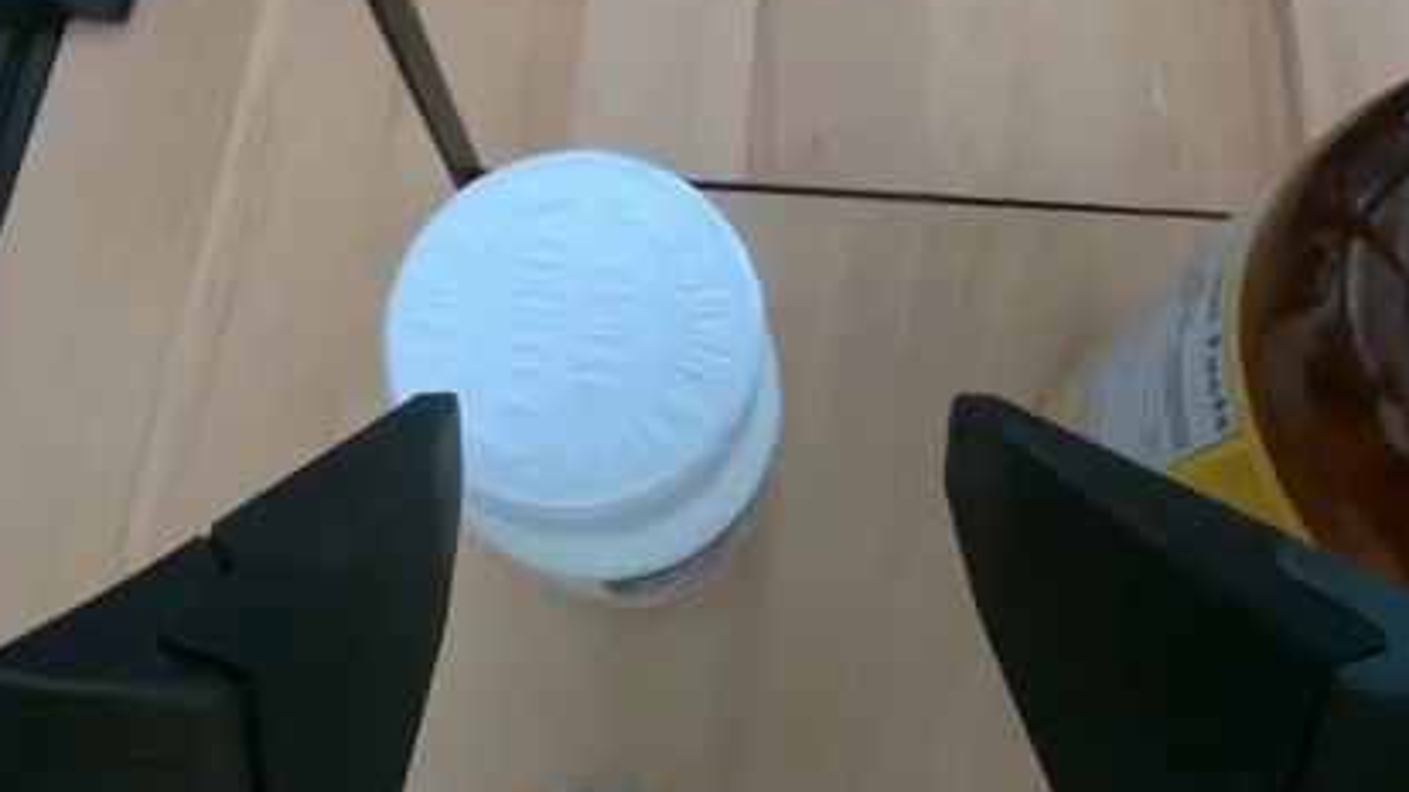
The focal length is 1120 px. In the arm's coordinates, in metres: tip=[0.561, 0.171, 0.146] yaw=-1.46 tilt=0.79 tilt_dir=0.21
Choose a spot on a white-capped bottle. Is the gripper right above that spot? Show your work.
White-capped bottle: at (578, 356)
Where the gripper would land: (724, 473)
Offset right in the image ~ -0.016 m
Offset up in the image ~ 0.013 m
Image right, in the arm's axes = (cos(yaw), sin(yaw)) = (cos(-1.46), sin(-1.46)) = (0.111, -0.994)
Image up, in the arm's axes = (-sin(yaw), cos(yaw)) = (0.994, 0.111)
Move = offset right * image right + offset up * image up = -0.016 * (0.111, -0.994) + 0.013 * (0.994, 0.111) = (0.011, 0.017) m
New position = tip + move = (0.561, 0.171) + (0.011, 0.017) = (0.572, 0.188) m
Distance to move = sqrt(0.011**2 + 0.017**2) = 0.02025 m
Lined up (within 0.02 m)? 0.02025 >= 0.02, so no
